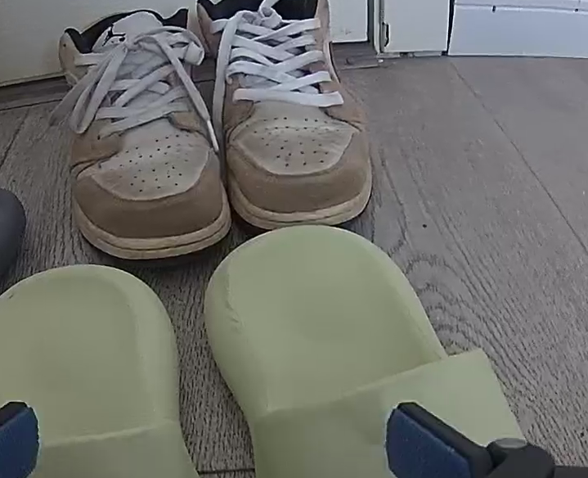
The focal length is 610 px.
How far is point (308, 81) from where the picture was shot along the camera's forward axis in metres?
0.378

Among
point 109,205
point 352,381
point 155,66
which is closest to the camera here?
point 352,381

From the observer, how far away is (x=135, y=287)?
11.29 inches

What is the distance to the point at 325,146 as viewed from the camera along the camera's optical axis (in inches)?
13.69

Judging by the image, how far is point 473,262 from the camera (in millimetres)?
341

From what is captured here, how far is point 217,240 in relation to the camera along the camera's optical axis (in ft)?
1.088

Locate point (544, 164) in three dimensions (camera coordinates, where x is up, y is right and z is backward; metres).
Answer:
(0.055, 0.183, -0.418)

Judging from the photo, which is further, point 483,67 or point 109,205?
point 483,67

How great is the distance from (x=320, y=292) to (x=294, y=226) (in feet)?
0.200

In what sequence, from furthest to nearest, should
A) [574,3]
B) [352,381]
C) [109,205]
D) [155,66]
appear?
[574,3]
[155,66]
[109,205]
[352,381]

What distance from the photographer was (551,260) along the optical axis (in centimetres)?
34.1

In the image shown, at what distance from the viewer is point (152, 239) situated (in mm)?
318

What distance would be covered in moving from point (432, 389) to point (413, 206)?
0.699 ft

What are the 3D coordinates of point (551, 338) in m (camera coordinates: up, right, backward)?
(-0.049, 0.135, -0.295)

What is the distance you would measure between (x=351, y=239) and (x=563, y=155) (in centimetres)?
22.2

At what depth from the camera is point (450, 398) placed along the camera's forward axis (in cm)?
18.2

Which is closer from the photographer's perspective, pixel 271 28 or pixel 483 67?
pixel 271 28

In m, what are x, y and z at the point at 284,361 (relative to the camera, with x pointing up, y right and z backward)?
(-0.051, -0.004, -0.252)

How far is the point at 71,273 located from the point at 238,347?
9.7 cm

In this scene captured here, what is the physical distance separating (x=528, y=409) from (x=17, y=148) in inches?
16.49

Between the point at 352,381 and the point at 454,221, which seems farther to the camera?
the point at 454,221

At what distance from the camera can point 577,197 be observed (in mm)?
386

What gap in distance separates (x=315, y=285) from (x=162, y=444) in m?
0.128
